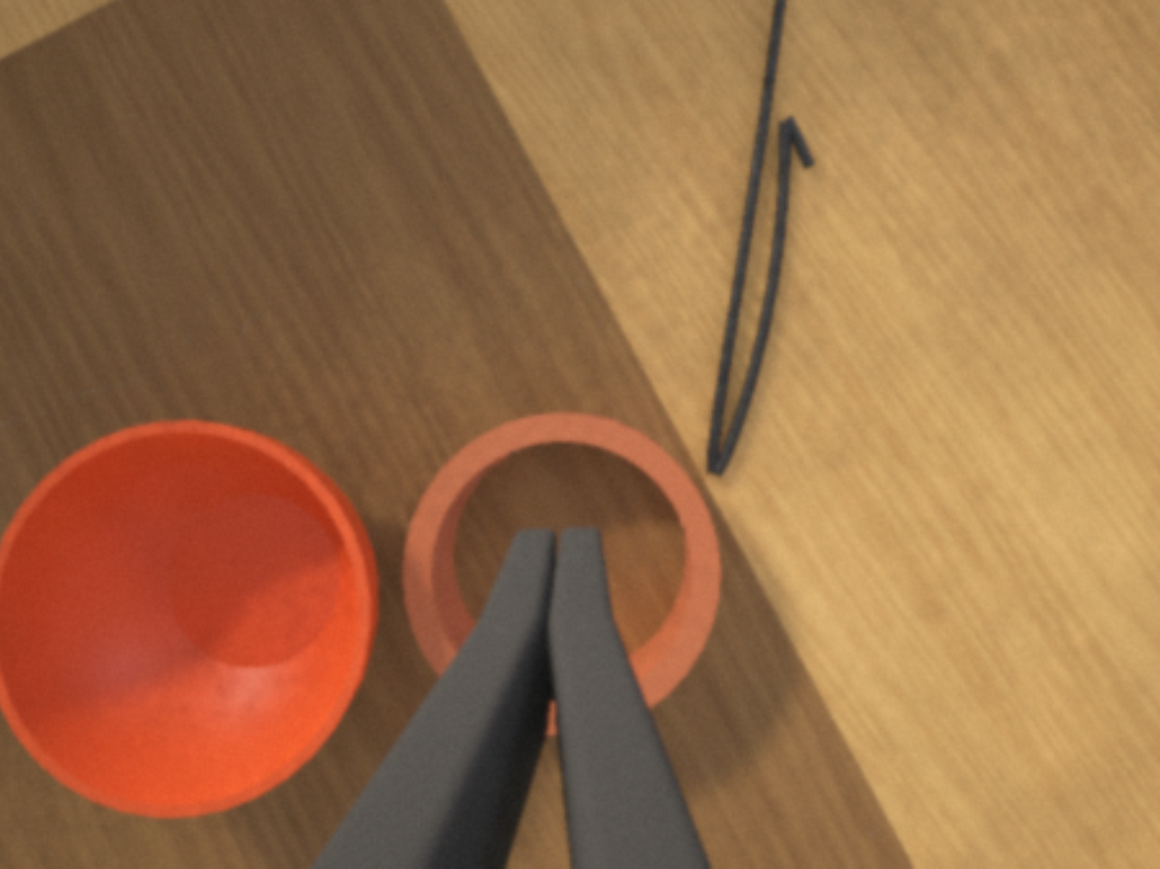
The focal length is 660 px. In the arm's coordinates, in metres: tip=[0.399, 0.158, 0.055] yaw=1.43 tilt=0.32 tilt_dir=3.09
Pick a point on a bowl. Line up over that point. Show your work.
Bowl: at (179, 617)
Where the gripper would land: (594, 502)
Gap right in the image ≈ -0.134 m
Gap up in the image ≈ -0.032 m
Image right, in the arm's axes = (cos(yaw), sin(yaw)) = (cos(1.43), sin(1.43)) = (0.140, 0.990)
Image up, in the arm's axes = (-sin(yaw), cos(yaw)) = (-0.990, 0.140)
Move = gap right * image right + gap up * image up = -0.134 * (0.140, 0.990) + (-0.032) * (-0.990, 0.140) = (0.013, -0.137) m
New position = tip + move = (0.399, 0.158) + (0.013, -0.137) = (0.412, 0.021) m
Length of the move = sqrt(0.013^2 + (-0.137)^2) = 0.138 m
Lined up before the move (within 0.02 m)? 0.138 >= 0.02, so no
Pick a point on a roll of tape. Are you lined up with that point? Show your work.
Roll of tape: at (436, 545)
Where the gripper would land: (594, 502)
Gap right in the image ≈ -0.045 m
Gap up in the image ≈ -0.008 m
Image right, in the arm's axes = (cos(yaw), sin(yaw)) = (cos(1.43), sin(1.43)) = (0.140, 0.990)
Image up, in the arm's axes = (-sin(yaw), cos(yaw)) = (-0.990, 0.140)
Move = gap right * image right + gap up * image up = -0.045 * (0.140, 0.990) + (-0.008) * (-0.990, 0.140) = (0.002, -0.046) m
New position = tip + move = (0.399, 0.158) + (0.002, -0.046) = (0.401, 0.112) m
Length of the move = sqrt(0.002^2 + (-0.046)^2) = 0.046 m
Lined up (within 0.02 m)? 0.046 >= 0.02, so no
